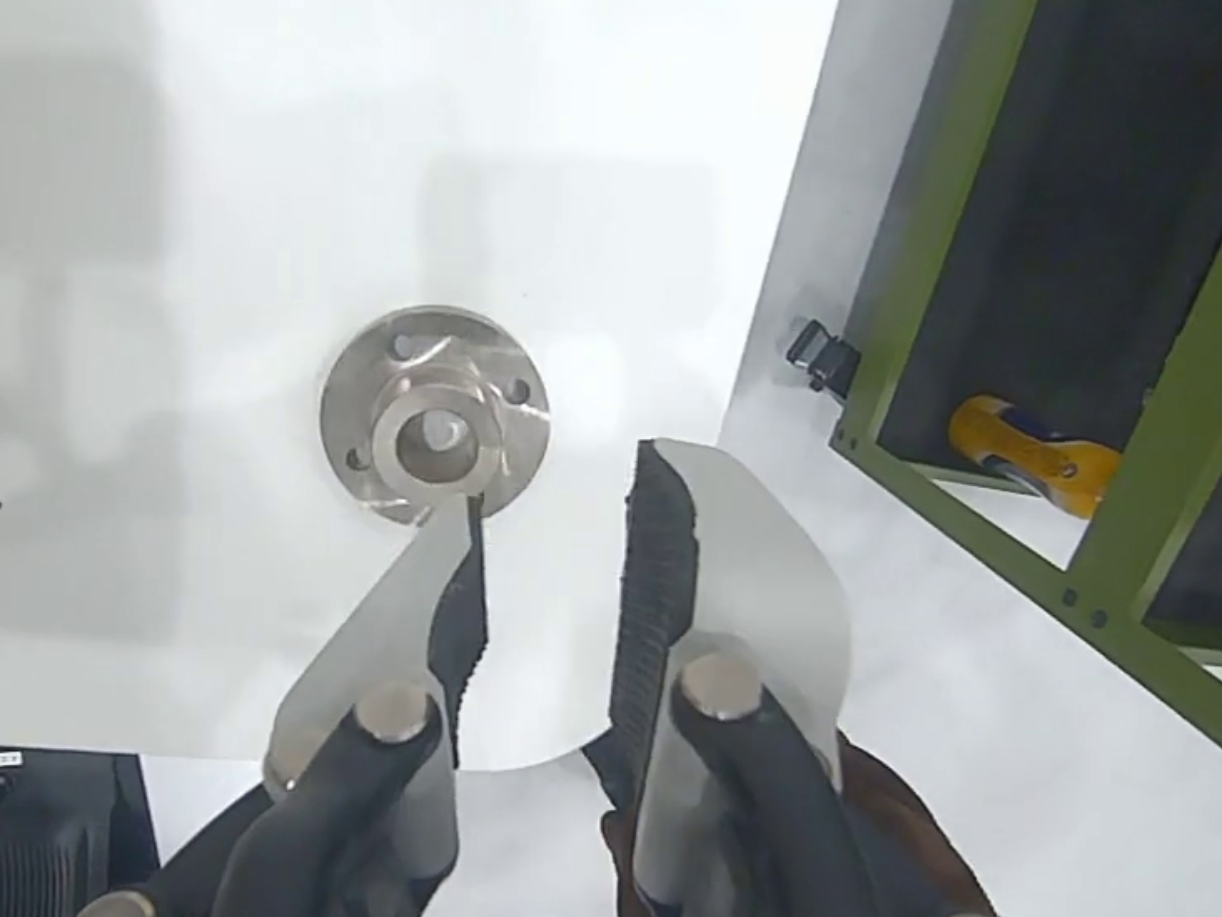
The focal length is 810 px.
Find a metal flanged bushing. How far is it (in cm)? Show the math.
Position in the image: (431, 405)
Edges: (320, 425), (546, 401)
Apparent size = sqrt((546 - 320)^2 + (425 - 401)^2) = 227 px
Real size: about 5.6 cm
Depth = focal length * real size / apparent size = 810 * 5.6 / 227 = 20.0 cm
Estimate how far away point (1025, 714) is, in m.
1.11
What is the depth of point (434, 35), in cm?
16.9
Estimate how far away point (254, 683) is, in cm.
23.1
